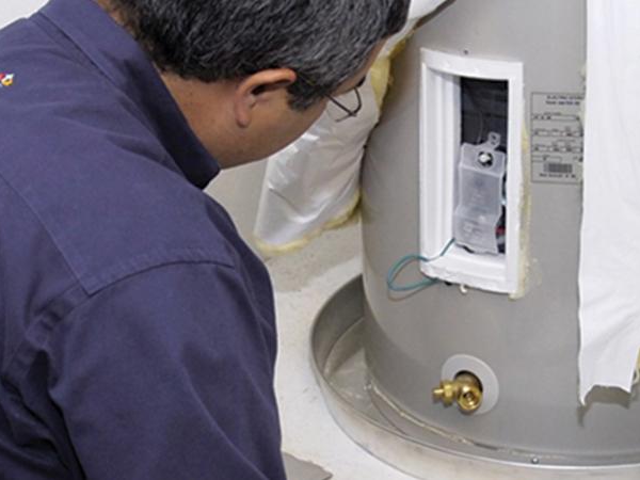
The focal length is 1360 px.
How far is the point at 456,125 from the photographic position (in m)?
1.38

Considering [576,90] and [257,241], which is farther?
[257,241]

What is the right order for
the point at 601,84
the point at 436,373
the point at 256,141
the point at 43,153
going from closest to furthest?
the point at 43,153
the point at 256,141
the point at 601,84
the point at 436,373

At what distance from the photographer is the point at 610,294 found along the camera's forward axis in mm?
1321

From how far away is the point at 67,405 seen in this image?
0.80 m

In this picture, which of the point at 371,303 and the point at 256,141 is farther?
the point at 371,303

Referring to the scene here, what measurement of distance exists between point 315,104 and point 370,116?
0.45m

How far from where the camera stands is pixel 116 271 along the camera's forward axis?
78 centimetres

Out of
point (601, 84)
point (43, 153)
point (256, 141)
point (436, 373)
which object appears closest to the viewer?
point (43, 153)

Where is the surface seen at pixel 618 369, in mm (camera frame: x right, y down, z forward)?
(297, 129, 1353)

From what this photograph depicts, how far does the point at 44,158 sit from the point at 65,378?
14 centimetres

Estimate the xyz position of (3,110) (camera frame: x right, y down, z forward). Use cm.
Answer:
(-20, -8, 87)

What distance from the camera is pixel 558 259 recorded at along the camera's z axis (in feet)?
4.47

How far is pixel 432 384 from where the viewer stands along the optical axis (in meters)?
1.53

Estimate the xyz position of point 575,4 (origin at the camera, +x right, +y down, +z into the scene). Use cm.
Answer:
(24, -22, 125)

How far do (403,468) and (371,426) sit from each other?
0.06 meters

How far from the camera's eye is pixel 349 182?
156cm

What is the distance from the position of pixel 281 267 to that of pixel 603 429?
66 cm

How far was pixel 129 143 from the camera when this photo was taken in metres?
0.85

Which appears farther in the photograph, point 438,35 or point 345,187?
point 345,187

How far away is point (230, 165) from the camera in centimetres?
101

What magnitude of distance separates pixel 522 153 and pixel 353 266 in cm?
69

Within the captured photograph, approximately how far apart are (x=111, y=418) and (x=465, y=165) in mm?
681
